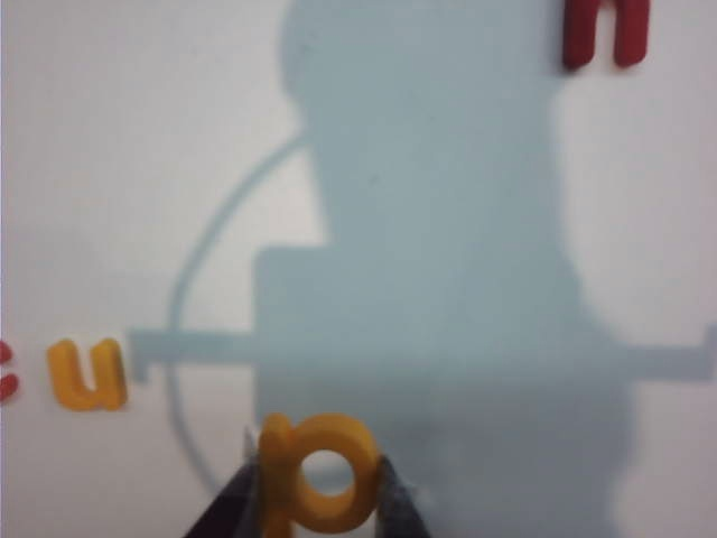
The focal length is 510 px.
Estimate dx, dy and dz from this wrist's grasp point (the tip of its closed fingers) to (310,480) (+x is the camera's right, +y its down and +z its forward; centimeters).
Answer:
(-0.9, 3.5, 7.7)

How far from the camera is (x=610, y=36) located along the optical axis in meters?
0.142

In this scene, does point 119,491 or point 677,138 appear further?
point 119,491

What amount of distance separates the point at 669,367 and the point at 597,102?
8.4 cm

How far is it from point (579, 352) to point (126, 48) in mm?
166

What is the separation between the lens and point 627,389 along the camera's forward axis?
16.1 centimetres

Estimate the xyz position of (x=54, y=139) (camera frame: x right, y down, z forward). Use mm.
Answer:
(-96, -40, 158)

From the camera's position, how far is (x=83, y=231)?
16.3 cm

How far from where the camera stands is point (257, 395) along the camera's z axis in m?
0.170

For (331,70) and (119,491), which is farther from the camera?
(119,491)

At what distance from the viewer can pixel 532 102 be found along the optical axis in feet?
0.483

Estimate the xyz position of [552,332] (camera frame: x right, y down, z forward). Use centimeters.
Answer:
(5.9, 2.0, 15.9)

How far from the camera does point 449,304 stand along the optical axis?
160mm

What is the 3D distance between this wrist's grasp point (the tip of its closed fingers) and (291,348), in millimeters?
73

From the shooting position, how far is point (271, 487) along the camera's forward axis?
98 mm

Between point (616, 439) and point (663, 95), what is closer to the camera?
point (663, 95)

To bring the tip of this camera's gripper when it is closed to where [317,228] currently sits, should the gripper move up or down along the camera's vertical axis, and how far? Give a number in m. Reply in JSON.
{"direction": "up", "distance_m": 0.049}

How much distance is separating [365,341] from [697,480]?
117 mm

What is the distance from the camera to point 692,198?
0.490 feet

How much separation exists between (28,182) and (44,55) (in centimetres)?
3.9

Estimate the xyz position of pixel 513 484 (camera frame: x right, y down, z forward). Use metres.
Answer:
(0.049, 0.072, 0.170)

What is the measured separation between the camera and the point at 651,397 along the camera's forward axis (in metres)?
0.161

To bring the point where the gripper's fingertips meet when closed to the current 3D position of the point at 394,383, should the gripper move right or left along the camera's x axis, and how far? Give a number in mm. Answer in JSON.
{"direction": "right", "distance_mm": 19}

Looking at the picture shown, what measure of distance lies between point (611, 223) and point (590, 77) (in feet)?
0.139

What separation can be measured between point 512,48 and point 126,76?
0.373ft
